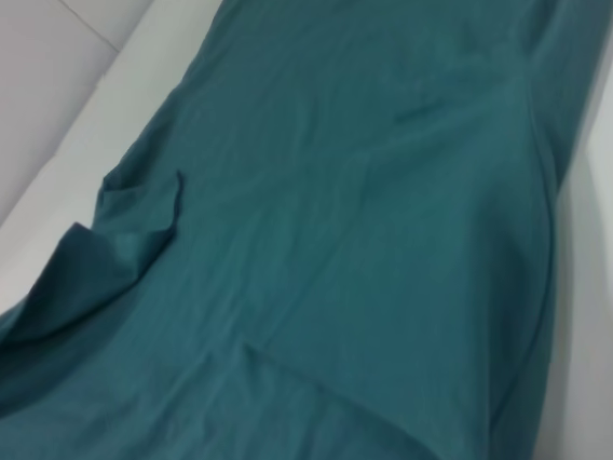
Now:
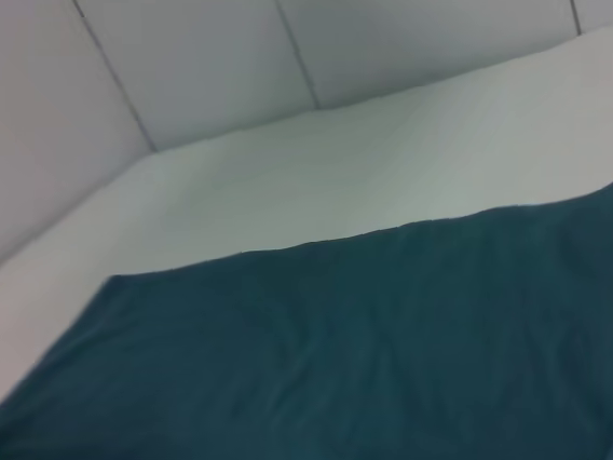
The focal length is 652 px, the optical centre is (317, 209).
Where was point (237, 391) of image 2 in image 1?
[344, 35]
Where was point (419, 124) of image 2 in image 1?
out of view
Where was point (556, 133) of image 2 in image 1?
out of view
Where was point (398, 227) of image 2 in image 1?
out of view
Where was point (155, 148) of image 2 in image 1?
out of view
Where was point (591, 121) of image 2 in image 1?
out of view
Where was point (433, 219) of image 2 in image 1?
out of view
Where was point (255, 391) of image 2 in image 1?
[359, 29]
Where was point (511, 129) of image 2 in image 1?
out of view
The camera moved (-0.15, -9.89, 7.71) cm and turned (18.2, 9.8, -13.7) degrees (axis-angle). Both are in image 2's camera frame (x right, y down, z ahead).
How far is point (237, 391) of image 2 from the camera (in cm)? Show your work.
Same point in image 1: (344, 35)
Lens distortion: small
Corrected for the turn = (344, 35) rotated by (-18.2, -9.8, 13.7) degrees = (248, 242)
Disparity in y = 242 - 391 = -149 px
Pixels from centre = 242 - 209 = 33 px
Depth = (focal length × move down - pixels from centre × move ahead) / disparity = (652 × (-9.89) - 33 × 7.71) / (-149) = (-6448.28 - 254.43) / (-149) = -6702.71 / (-149) = 45.0 cm
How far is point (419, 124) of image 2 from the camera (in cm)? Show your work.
Same point in image 1: out of view, so can't triangulate
Depth by eye ≈ 79.4 cm
